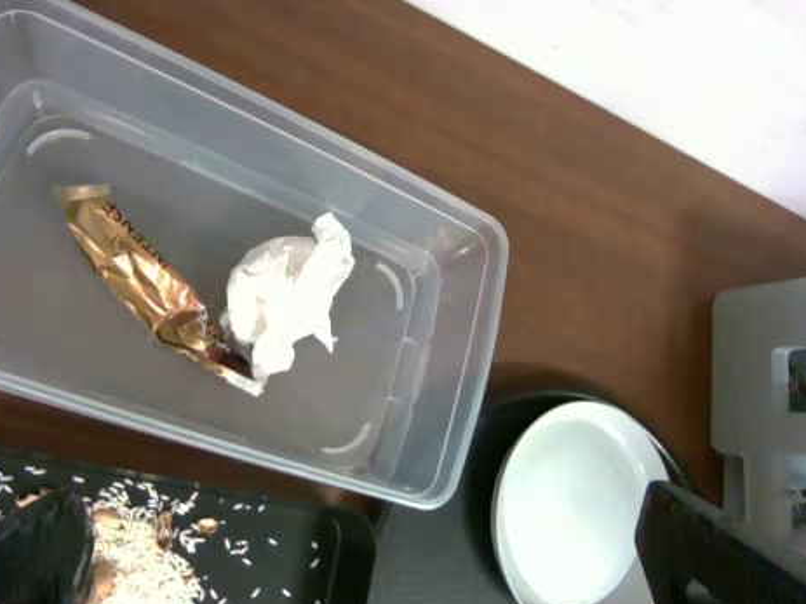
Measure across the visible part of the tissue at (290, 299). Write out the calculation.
Physical size: about 8.7 cm
Edges: (228, 329), (350, 272)
Size in the image = sqrt((350 - 228)^2 + (329 - 272)^2) = 135 px
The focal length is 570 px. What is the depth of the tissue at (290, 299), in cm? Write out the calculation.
Depth = focal length * physical size / size in the image = 570 * 8.7 / 135 = 36.7 cm
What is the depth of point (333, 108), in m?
0.454
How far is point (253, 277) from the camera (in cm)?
35.8
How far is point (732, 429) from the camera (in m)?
0.540
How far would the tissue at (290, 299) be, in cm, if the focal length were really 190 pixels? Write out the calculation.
Depth = focal length * physical size / size in the image = 190 * 8.7 / 135 = 12.2 cm
